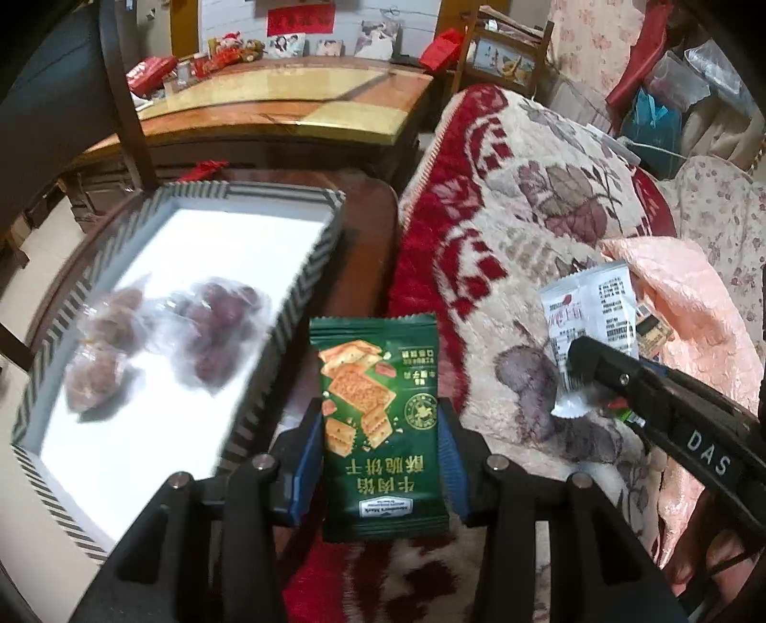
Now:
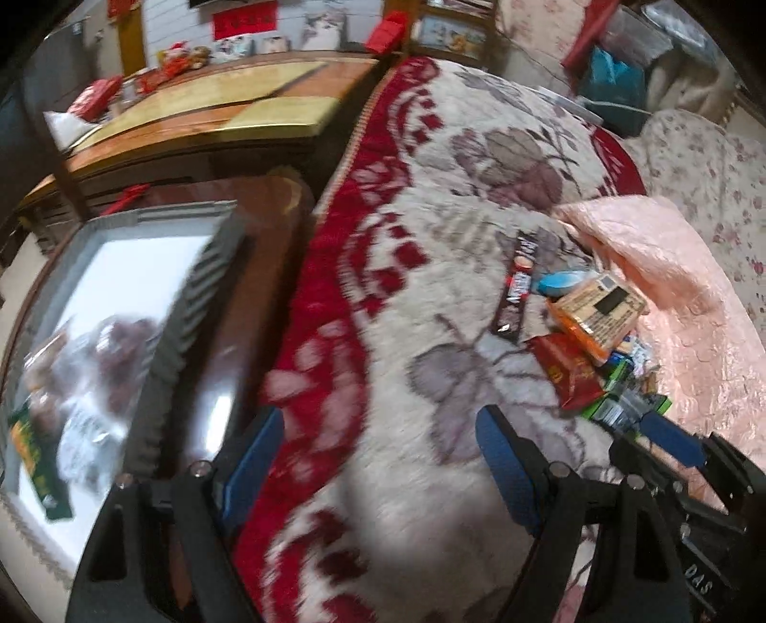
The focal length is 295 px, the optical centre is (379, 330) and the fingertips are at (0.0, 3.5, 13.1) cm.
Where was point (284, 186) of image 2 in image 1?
[375, 188]
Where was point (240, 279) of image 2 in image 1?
[340, 267]
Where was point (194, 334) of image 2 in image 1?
[303, 309]
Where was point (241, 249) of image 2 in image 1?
[340, 240]
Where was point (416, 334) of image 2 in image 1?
[499, 335]
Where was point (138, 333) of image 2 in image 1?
[240, 300]
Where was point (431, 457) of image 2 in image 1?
[515, 436]
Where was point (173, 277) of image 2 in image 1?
[277, 253]
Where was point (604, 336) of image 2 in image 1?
[641, 352]
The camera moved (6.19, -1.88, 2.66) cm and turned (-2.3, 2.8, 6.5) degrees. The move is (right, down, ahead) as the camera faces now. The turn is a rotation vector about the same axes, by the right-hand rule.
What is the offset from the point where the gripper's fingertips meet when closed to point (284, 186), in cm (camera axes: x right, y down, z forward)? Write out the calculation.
In image 1: (375, 188)
Lens distortion: too large to triangulate
Depth by eye ≈ 27.0 cm
Right of the camera ≈ -9.9 cm
Down from the camera ≈ -15.1 cm
Offset = (right, down, depth) − fingertips = (-9.9, -15.1, 27.0) − (0.0, 3.5, 13.1) = (-9.9, -18.6, 13.9) cm
If I closed now, would that point be between the fingertips? no
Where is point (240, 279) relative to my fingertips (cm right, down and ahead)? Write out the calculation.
In image 1: (340, 267)
Lens distortion: too large to triangulate
Depth by eye ≈ 20.6 cm
Right of the camera ≈ -10.6 cm
Down from the camera ≈ -3.9 cm
Offset = (right, down, depth) − fingertips = (-10.6, -3.9, 20.6) − (0.0, 3.5, 13.1) = (-10.6, -7.4, 7.5) cm
If I closed now, would that point be between the fingertips? no
